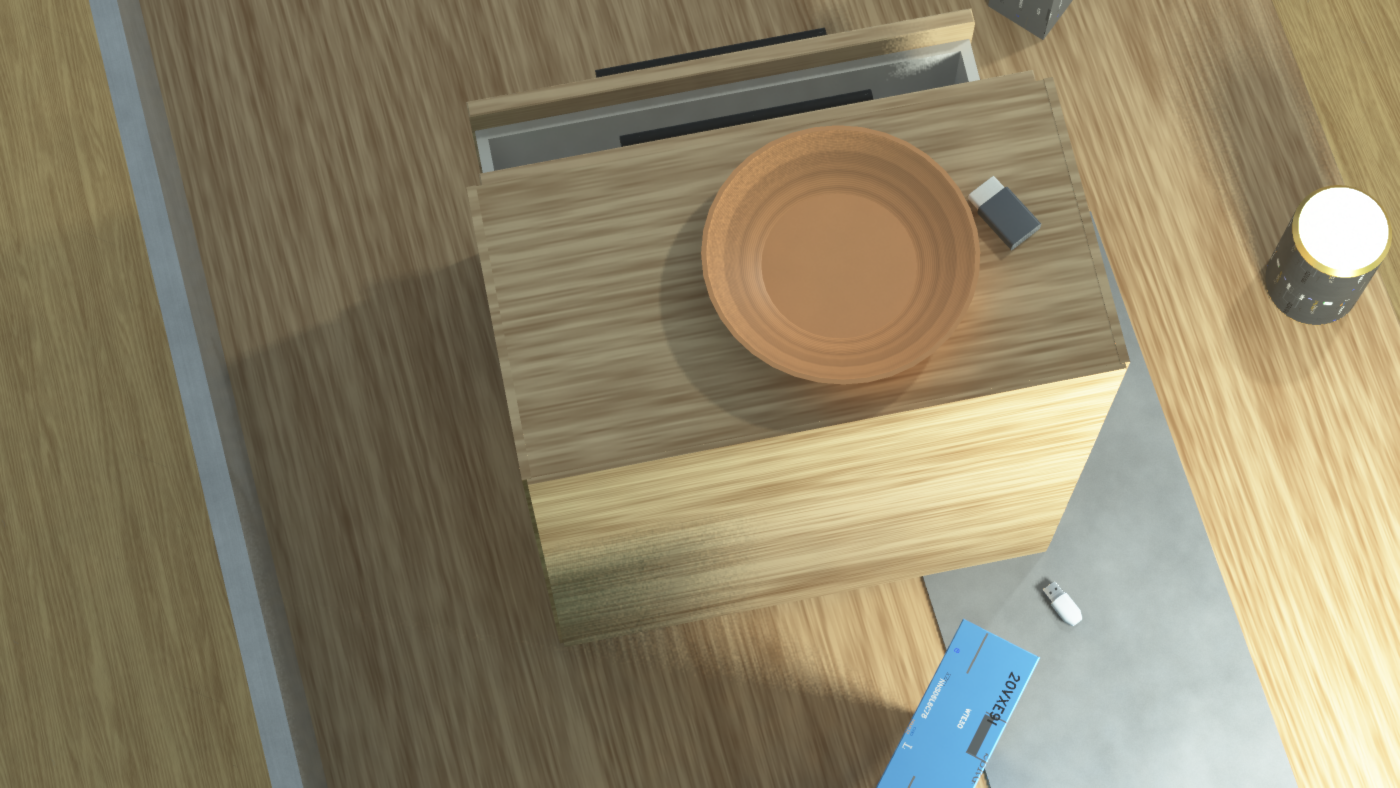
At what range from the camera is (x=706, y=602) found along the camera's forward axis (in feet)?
6.350

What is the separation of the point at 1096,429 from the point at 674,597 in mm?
354

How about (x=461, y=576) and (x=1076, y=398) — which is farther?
(x=461, y=576)

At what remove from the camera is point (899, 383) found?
1605mm

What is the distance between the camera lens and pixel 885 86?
74.52 inches

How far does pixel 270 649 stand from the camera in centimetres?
180.0

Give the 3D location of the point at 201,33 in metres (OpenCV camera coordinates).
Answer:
(-0.404, -0.292, 2.145)

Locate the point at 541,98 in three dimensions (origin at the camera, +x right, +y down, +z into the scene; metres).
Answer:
(-0.109, -0.204, 1.825)

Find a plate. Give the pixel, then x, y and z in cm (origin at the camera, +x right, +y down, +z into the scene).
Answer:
[840,254], at (8.6, -8.6, 162.8)

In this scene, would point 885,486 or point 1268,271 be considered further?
point 1268,271

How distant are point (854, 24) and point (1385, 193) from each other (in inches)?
37.66

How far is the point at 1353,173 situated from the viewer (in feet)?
9.444

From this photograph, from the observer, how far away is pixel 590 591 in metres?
1.842

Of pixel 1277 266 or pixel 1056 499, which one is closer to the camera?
pixel 1056 499

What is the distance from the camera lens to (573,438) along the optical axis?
5.230 feet

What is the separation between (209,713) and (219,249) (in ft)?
2.488

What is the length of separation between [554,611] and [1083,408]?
1.423 ft

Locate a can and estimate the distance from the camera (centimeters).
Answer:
(1328, 254), 195.9 centimeters

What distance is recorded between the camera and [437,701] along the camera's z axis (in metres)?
1.965
